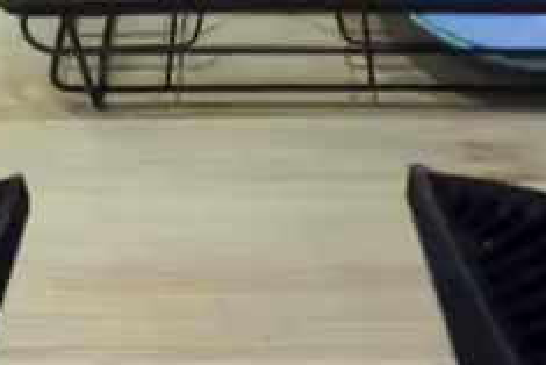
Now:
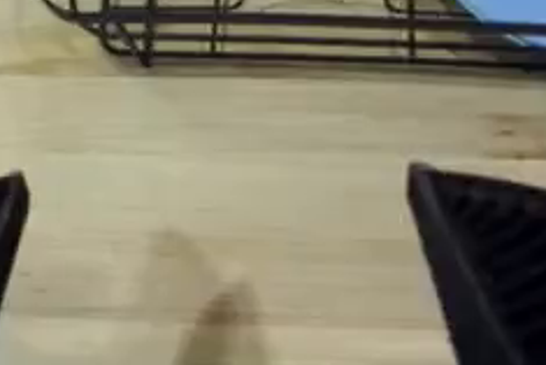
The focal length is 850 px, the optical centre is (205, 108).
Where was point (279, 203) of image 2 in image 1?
[241, 233]
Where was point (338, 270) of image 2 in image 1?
[308, 299]
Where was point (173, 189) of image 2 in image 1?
[124, 224]
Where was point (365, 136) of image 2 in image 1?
[330, 166]
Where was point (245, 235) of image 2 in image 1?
[203, 267]
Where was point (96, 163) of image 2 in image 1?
[41, 201]
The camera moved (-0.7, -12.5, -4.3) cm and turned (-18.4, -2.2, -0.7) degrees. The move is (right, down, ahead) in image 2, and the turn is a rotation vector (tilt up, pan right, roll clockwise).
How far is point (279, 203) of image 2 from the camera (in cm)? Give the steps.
In image 1: (241, 233)
Lens distortion: small
Without the rotation = (241, 233) rotated by (18.4, 2.2, 0.7) degrees = (274, -42)
Parallax in y = -42 - 203 = -245 px
Pixels from centre = -42 - 108 = -150 px
Depth = (focal length · move down - pixels from centre · move ahead) / parallax = (850 · (-12.5) - (-150) · (-4.3)) / (-245) = (-10625 - 645) / (-245) = -11270 / (-245) = 46.0 cm
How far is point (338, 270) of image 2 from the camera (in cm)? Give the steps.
In image 1: (308, 299)
Lens distortion: small
Without the rotation = (308, 299) rotated by (18.4, 2.2, 0.7) degrees = (339, 24)
Parallax in y = 24 - 270 = -246 px
Pixels from centre = 24 - 108 = -84 px
Depth = (focal length · move down - pixels from centre · move ahead) / parallax = (850 · (-12.5) - (-84) · (-4.3)) / (-246) = (-10625 - 361.2) / (-246) = -10986.2 / (-246) = 44.7 cm
